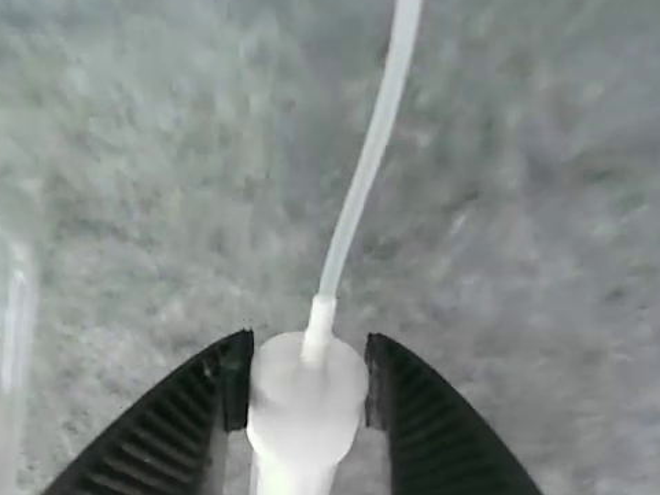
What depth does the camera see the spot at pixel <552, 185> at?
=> 13.3 cm.
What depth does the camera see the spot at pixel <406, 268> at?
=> 14.3 cm.
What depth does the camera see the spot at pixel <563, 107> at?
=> 12.6 cm.
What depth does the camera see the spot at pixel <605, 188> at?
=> 13.3 cm.
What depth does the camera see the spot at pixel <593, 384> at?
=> 15.4 cm.
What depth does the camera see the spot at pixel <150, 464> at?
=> 9.2 cm.
